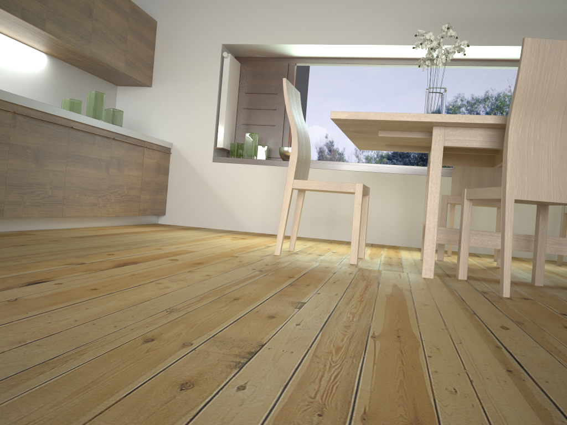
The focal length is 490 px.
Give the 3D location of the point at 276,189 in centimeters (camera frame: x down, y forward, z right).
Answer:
(-8, 458, -6)

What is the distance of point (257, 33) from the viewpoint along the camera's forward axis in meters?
4.67

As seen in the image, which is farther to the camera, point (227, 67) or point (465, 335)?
point (227, 67)

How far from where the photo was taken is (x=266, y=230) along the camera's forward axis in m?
4.60

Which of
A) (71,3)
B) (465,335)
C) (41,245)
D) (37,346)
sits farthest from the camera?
(71,3)

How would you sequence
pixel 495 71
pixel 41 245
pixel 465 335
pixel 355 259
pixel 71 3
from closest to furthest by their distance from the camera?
pixel 465 335, pixel 41 245, pixel 355 259, pixel 71 3, pixel 495 71

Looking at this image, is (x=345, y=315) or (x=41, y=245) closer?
(x=345, y=315)

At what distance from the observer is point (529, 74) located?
75.7 inches

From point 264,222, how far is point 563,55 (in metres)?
3.08

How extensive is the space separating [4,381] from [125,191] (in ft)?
11.4

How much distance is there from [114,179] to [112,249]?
1.55m

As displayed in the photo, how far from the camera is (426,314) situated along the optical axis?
4.86ft

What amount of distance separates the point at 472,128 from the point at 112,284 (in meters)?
1.71

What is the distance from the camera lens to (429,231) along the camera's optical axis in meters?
2.31

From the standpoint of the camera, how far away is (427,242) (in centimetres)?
232

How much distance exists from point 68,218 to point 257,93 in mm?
2337

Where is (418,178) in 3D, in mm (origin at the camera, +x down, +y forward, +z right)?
(-170, 4313, 1190)

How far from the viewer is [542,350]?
1.16 meters

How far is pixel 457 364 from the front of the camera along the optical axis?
3.28ft

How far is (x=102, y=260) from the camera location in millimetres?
2045

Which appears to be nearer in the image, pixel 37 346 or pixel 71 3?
pixel 37 346

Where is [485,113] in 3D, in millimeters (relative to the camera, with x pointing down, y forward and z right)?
(-796, 4613, 1897)

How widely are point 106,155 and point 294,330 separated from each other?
301cm
